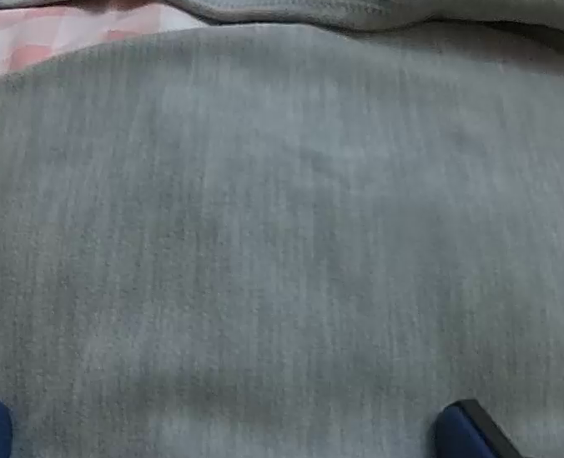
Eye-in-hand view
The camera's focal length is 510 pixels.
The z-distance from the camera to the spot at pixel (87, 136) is 12 cm.
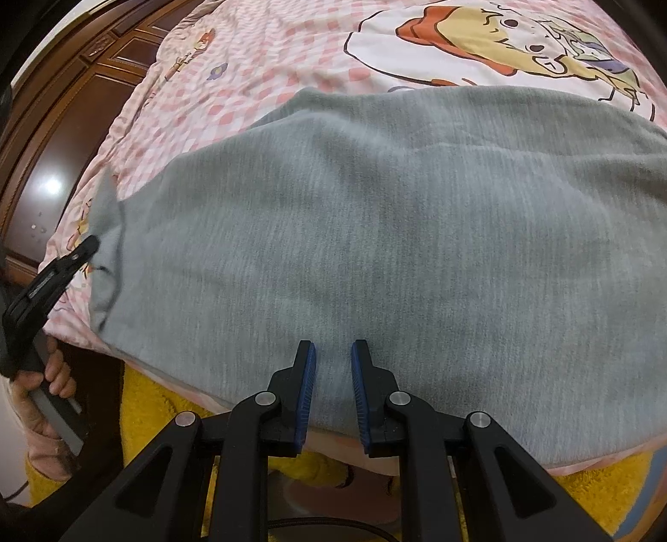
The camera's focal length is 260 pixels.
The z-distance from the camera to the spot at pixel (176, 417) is 6 cm.
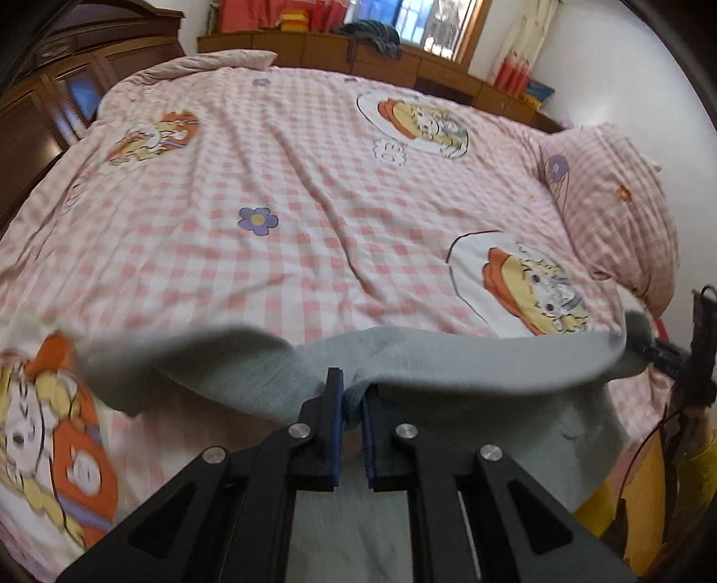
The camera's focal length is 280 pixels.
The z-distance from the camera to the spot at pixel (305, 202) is 37 cm.
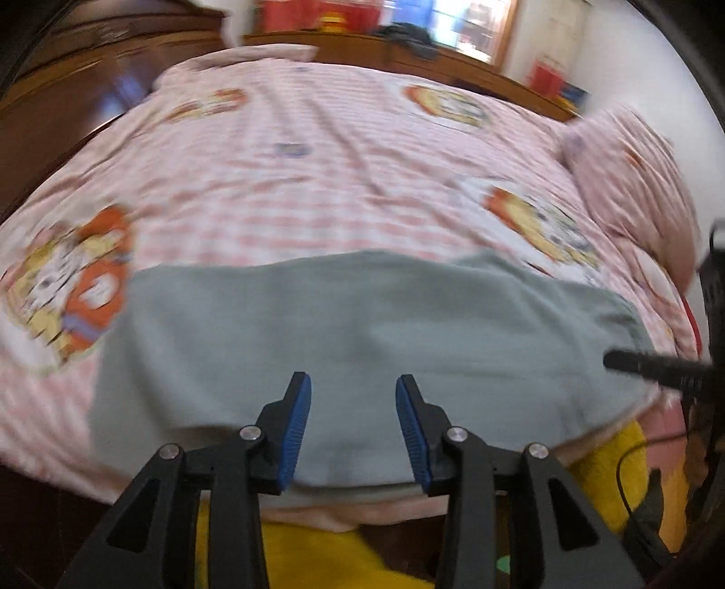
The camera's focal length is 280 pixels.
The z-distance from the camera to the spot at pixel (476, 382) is 19 cm.
